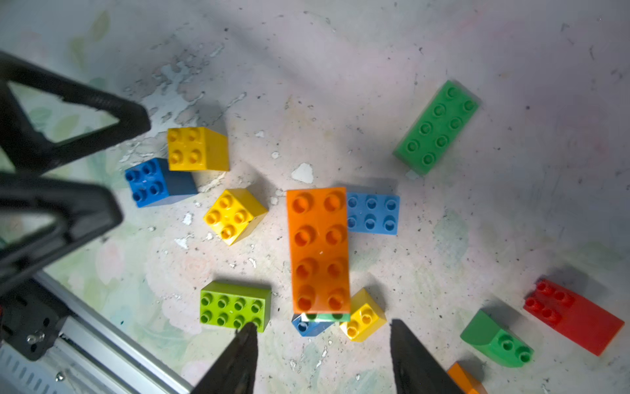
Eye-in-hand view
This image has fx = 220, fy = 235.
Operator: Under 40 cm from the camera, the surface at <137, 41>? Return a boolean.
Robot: True
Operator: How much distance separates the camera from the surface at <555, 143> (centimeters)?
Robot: Roughly 19.3 cm.
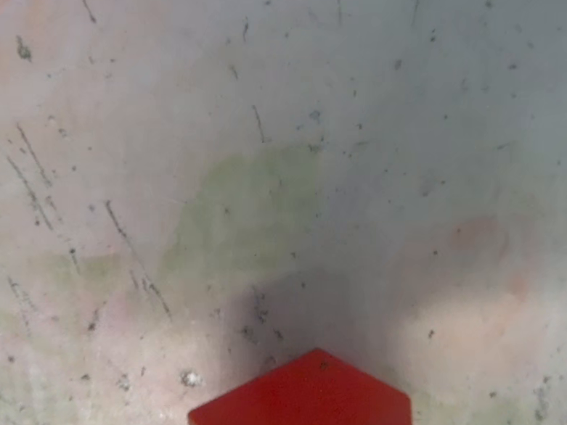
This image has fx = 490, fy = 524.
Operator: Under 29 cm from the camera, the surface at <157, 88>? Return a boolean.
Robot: True
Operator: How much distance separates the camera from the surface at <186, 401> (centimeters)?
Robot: Roughly 13.6 cm.
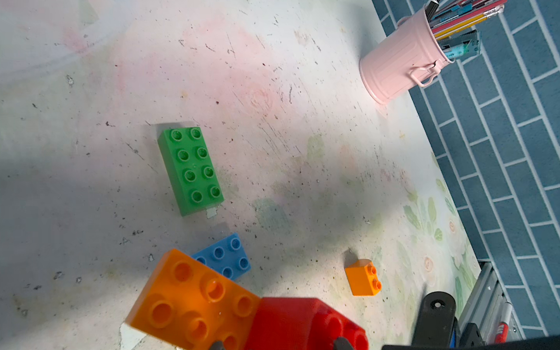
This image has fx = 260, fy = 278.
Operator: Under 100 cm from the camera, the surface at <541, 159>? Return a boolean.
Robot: True
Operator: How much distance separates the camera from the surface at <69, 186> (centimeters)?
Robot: Roughly 17.3 cm.
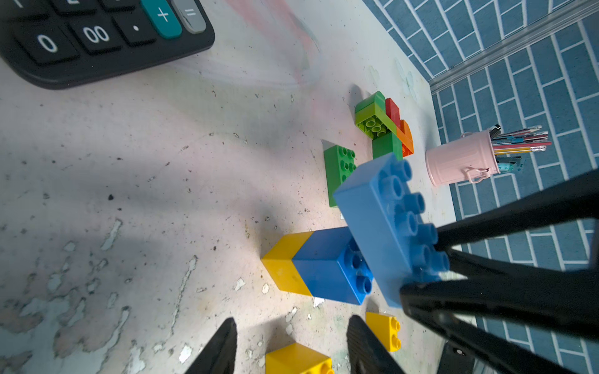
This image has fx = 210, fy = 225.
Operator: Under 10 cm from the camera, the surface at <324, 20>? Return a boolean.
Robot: False
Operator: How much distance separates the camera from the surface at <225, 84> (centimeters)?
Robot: Roughly 17.5 cm.
